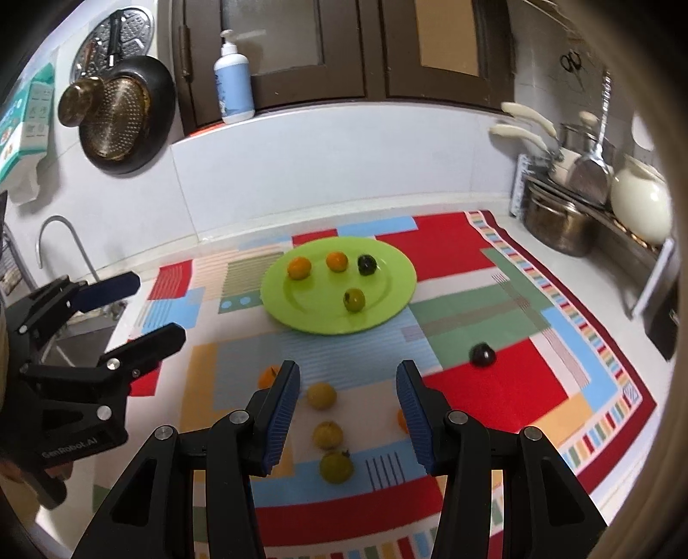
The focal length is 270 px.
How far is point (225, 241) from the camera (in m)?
0.457
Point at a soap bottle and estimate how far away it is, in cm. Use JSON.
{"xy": [237, 90], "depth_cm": 30.8}
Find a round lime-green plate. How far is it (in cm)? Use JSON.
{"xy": [311, 303], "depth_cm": 35.0}
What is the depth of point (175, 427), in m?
0.217
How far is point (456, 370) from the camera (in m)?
0.259
